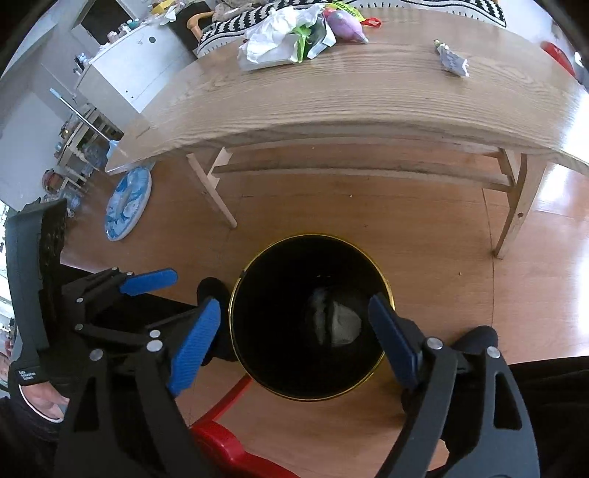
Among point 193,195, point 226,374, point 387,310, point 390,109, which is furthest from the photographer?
point 193,195

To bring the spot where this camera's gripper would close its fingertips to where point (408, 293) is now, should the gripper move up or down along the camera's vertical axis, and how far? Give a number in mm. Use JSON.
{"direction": "down", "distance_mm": 90}

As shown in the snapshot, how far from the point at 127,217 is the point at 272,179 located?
2.824 ft

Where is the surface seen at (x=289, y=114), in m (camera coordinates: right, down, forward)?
(-0.006, -0.112, 0.178)

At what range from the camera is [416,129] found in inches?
5.40

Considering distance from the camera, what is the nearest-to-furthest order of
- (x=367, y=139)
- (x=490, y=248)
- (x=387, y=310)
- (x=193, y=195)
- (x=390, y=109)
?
(x=387, y=310), (x=390, y=109), (x=367, y=139), (x=490, y=248), (x=193, y=195)

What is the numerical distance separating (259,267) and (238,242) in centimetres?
36.9

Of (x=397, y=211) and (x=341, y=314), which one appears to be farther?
(x=397, y=211)

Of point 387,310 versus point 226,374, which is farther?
point 226,374

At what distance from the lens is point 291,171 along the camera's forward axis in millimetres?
462

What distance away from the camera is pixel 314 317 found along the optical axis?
47.1 cm

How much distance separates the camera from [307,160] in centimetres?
44.0

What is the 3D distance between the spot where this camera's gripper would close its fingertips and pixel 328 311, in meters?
0.361

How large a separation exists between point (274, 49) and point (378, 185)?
0.489 m

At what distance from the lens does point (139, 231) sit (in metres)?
0.984

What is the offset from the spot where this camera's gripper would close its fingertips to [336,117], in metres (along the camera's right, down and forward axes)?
(0.031, -0.134, 0.028)

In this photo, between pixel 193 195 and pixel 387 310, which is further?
pixel 193 195

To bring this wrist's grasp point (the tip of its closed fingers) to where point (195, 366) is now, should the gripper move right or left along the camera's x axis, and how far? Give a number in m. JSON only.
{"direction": "left", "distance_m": 0.042}

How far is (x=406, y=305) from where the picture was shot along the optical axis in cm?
47.1

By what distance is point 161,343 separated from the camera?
0.225 feet

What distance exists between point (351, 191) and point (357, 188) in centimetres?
2.0

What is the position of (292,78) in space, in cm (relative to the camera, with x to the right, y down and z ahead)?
(-0.4, -18.5, 20.9)

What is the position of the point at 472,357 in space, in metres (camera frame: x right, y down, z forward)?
(0.071, 0.047, 0.061)

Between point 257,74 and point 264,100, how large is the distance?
0.097 m

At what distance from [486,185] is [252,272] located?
455 millimetres

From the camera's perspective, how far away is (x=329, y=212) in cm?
63.5

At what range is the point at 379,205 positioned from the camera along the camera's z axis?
1.929 feet
